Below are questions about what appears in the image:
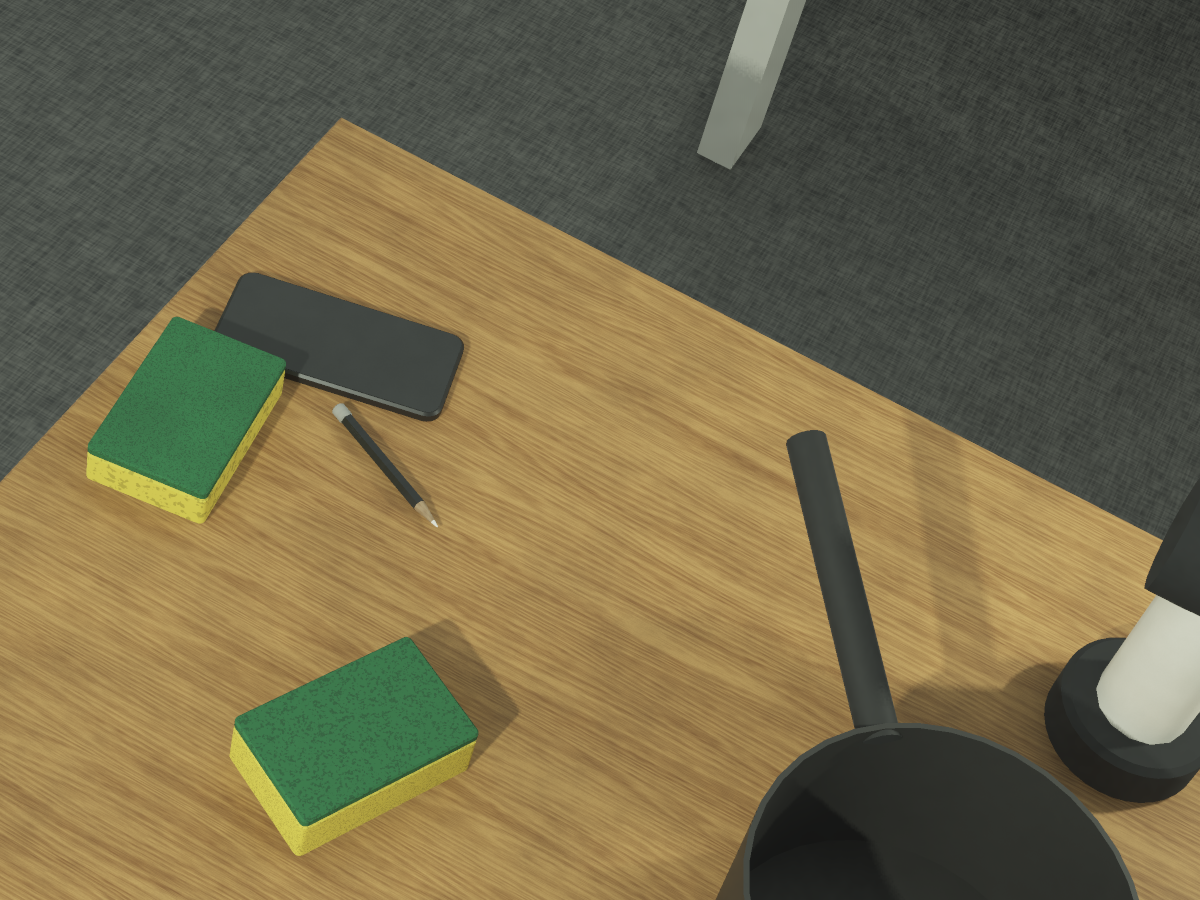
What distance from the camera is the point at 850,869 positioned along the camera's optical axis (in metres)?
1.202

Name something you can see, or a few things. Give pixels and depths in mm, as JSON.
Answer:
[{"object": "sponge", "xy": [352, 744], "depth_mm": 1149}]

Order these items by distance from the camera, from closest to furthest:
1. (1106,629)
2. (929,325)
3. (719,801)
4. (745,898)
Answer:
(745,898) → (719,801) → (1106,629) → (929,325)

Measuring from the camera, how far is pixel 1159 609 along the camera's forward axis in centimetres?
120.1

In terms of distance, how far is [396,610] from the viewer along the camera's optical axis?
49.22 inches

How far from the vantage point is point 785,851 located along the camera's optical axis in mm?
1201

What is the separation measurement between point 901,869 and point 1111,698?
156 millimetres

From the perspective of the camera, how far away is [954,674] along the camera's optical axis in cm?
130.2

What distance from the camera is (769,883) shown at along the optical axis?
3.894 feet

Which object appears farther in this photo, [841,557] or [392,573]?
[392,573]

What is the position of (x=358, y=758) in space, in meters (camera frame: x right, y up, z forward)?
(-0.122, -0.156, 1.144)

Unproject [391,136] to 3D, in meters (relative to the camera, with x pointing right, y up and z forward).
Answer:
(-0.246, 0.370, 2.662)

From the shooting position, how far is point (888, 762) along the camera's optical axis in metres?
1.154

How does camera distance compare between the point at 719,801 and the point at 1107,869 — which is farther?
the point at 719,801

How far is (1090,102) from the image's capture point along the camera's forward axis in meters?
2.969

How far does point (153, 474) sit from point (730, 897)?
399 millimetres

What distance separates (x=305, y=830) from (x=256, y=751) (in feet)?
0.156

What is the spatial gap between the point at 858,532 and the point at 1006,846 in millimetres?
243
